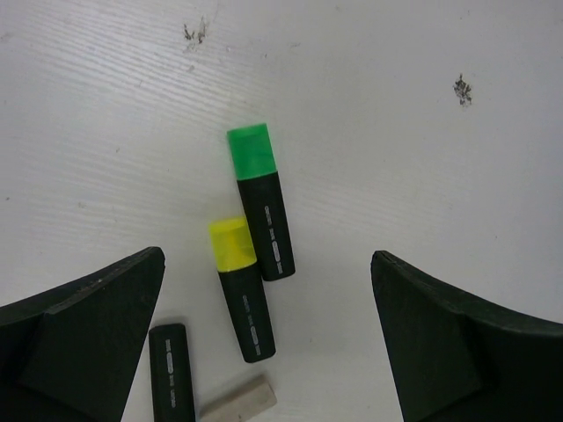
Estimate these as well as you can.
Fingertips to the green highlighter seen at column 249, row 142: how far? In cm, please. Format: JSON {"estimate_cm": 9.0}
